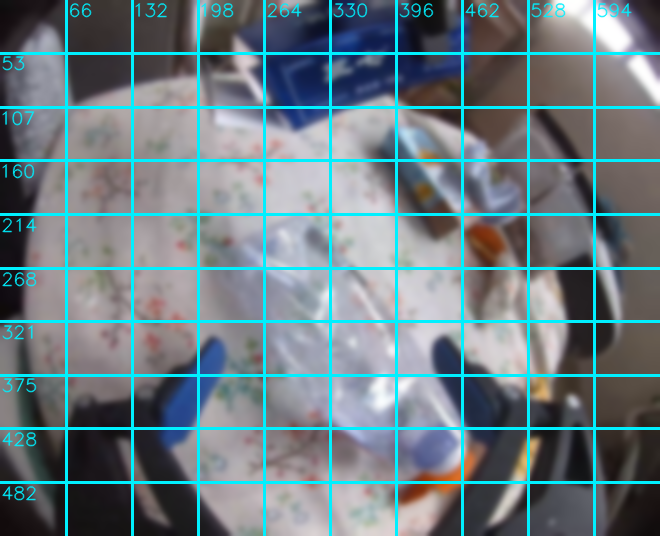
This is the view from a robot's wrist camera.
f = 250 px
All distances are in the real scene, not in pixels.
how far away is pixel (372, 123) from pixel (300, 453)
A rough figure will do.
30 cm.
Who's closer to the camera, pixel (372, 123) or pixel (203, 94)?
Pixel (203, 94).
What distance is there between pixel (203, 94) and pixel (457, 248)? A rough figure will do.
29 cm.
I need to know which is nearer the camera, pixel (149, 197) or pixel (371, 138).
Pixel (149, 197).
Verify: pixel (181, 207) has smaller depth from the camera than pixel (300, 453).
No.
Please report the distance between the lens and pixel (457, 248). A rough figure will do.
22 cm.
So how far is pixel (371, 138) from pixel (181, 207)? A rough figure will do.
19 cm.
